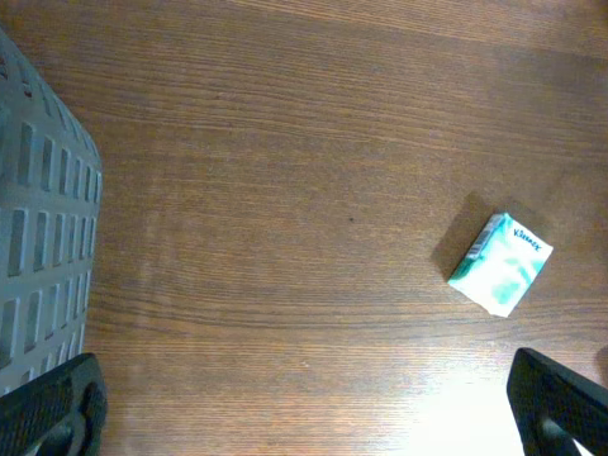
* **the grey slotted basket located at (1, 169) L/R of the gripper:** left
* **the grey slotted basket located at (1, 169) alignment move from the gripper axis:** 4.4 in left and 1.0 in up
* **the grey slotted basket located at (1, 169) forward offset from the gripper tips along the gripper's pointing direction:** 2.8 in
